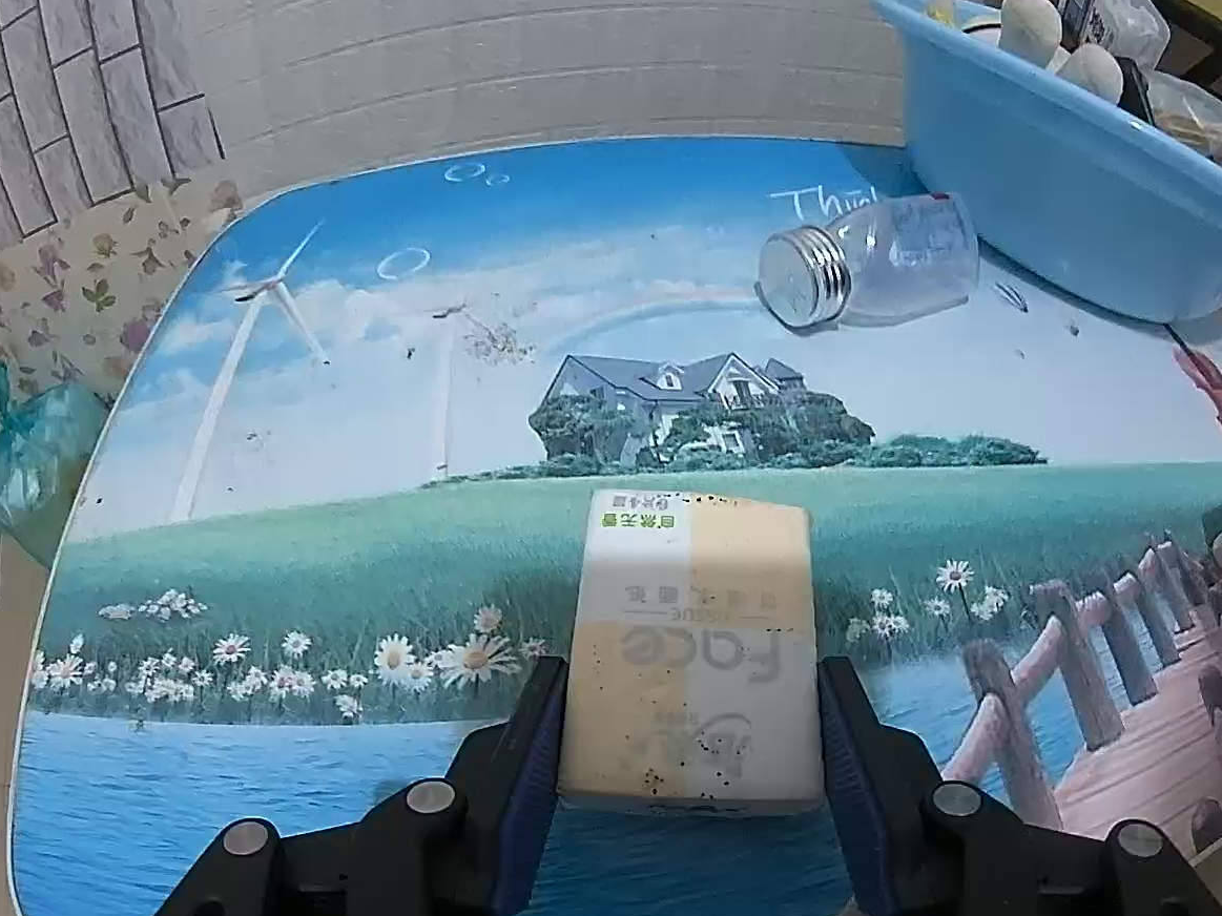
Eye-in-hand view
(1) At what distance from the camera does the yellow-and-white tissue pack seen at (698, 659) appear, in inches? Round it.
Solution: ~4in
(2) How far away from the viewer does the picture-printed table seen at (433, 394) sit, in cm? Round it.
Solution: ~18cm
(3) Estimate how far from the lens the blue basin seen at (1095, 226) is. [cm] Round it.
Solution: ~20cm
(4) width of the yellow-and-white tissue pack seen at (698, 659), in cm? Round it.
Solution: ~4cm
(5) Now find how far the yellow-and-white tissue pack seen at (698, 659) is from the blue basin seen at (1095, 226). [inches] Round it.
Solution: ~9in
